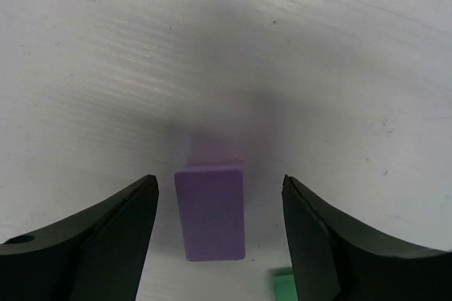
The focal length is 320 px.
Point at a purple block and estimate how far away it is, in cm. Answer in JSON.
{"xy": [210, 191], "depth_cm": 14.2}
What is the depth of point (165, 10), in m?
0.13
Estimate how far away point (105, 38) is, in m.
0.14
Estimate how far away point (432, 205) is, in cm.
17.8
